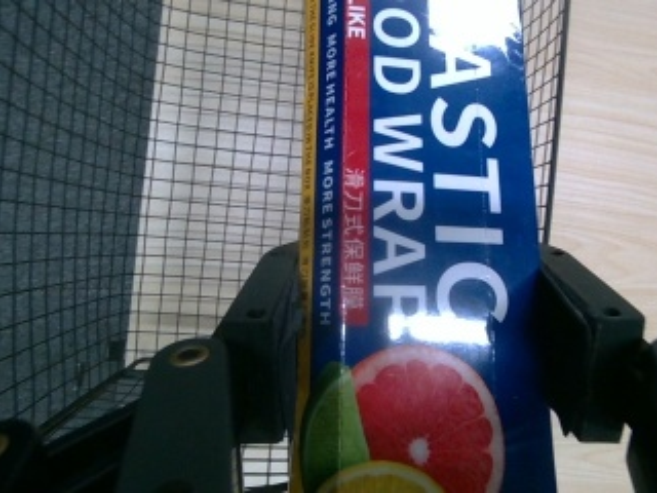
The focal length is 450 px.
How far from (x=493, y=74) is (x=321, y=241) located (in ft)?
0.17

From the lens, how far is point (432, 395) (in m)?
0.08

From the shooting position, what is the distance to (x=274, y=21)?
1.151 feet

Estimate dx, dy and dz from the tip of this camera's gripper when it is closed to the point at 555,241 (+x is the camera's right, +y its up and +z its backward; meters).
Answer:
(0.176, 0.012, -0.255)

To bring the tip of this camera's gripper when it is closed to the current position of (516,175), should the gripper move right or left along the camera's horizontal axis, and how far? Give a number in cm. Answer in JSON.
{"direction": "right", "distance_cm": 1.9}

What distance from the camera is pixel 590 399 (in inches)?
2.81

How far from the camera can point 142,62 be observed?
1.030 ft

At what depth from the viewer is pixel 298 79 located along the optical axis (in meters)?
0.35

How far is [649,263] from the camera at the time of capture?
37.4cm

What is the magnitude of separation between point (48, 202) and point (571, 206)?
373mm

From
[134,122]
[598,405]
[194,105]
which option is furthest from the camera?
[194,105]

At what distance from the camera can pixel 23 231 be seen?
0.21 m

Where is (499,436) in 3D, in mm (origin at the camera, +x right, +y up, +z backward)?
(31, -34, -77)

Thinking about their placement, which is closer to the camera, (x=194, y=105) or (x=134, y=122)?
(x=134, y=122)

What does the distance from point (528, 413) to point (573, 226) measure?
0.34m

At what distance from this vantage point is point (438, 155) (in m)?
0.09

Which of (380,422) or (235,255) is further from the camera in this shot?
(235,255)

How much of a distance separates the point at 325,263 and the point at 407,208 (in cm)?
1.9

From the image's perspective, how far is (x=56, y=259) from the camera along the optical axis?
0.24 meters

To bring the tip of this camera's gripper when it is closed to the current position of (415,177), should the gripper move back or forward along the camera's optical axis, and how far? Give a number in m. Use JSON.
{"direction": "back", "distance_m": 0.027}

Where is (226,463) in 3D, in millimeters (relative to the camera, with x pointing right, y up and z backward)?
(-11, -24, -51)

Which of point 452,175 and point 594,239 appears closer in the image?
point 452,175

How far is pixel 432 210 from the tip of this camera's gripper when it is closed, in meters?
0.03

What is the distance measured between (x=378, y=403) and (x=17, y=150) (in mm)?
198

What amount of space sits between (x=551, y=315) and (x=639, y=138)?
0.39 meters

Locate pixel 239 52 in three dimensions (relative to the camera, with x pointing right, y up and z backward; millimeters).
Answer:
(-68, 150, -350)

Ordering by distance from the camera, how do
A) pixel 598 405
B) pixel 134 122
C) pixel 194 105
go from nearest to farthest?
1. pixel 598 405
2. pixel 134 122
3. pixel 194 105
